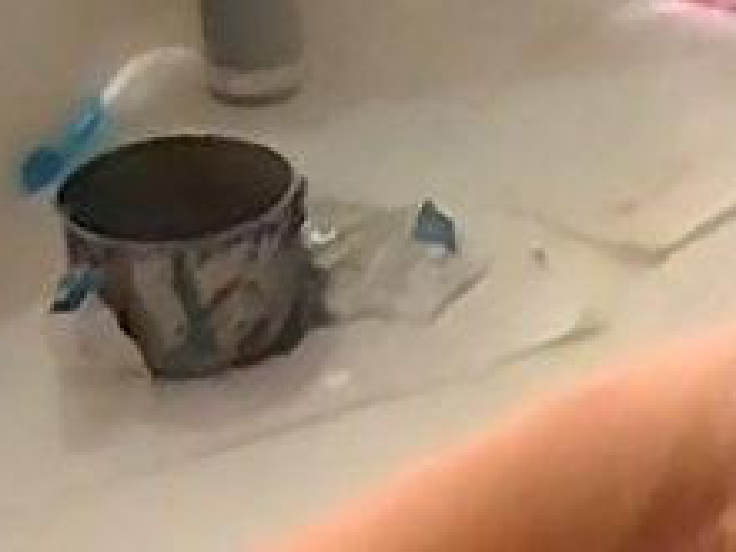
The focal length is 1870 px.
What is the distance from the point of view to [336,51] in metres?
1.408

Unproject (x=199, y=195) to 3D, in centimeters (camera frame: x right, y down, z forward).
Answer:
(-9.6, -4.6, 106.1)

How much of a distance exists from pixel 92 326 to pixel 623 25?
1.774 feet

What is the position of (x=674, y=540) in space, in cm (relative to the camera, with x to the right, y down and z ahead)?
(4.2, 3.7, 26.4)

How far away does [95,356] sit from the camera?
103.9cm

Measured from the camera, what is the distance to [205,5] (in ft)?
4.507

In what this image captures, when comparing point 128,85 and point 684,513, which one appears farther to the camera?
point 128,85

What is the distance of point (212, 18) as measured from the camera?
137.7cm

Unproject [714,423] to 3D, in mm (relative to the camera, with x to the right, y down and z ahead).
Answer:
(48, 20, 262)

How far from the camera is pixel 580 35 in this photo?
1.404 m

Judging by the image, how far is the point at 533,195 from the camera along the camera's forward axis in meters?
1.186

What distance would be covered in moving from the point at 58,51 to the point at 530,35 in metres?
0.366

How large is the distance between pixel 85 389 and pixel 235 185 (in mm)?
143

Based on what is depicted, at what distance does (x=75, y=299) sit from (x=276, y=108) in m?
0.421

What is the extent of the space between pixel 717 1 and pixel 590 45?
10.1 centimetres

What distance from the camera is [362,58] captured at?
1.411 meters

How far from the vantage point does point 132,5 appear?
1.310 metres

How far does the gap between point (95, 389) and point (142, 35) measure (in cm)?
39.1

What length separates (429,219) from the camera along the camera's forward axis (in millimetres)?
1175
